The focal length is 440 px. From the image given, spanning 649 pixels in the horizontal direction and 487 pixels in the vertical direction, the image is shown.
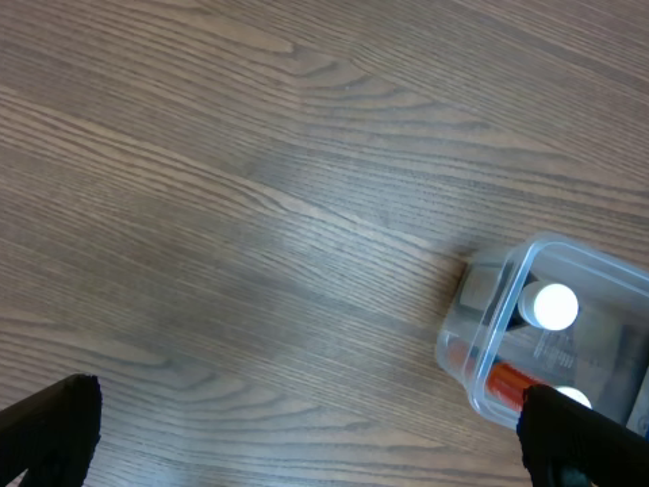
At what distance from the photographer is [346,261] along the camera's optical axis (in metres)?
0.376

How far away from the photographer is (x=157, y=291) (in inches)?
13.90

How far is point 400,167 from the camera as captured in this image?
383 mm

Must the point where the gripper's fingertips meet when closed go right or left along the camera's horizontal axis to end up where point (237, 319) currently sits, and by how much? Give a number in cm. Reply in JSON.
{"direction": "left", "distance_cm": 6.8}

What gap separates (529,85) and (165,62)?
1.043 feet

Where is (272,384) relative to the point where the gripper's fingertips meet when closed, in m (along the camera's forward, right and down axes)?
(0.272, -0.039, 0.085)

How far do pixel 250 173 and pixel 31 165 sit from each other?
0.569 feet

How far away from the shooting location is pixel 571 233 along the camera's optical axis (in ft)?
1.334

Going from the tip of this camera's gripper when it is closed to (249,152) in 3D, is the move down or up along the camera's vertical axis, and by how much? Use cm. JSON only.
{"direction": "up", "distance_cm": 11.0}

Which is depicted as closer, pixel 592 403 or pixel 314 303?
pixel 314 303

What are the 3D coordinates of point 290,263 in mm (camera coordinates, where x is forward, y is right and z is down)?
(369, -29, 16)

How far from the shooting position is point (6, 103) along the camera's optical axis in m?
0.336

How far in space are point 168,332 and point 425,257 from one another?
0.740 feet

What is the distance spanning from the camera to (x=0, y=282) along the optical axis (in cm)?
33.5

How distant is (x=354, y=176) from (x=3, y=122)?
11.24 inches

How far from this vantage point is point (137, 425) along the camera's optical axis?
351 millimetres

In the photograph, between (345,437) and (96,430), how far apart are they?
1.037ft

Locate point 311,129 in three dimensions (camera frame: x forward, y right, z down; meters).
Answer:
(0.371, -0.011, -0.096)

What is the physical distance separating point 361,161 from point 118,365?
0.263 metres

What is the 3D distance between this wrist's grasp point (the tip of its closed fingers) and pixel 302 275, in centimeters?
27.6

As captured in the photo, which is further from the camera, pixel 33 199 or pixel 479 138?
pixel 479 138

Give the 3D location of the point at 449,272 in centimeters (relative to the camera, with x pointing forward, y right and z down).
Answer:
(38.9, 10.9, 2.6)

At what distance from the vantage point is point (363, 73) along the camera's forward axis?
0.377 meters

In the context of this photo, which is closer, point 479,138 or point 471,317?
point 471,317

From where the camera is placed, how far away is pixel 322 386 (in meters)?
0.373
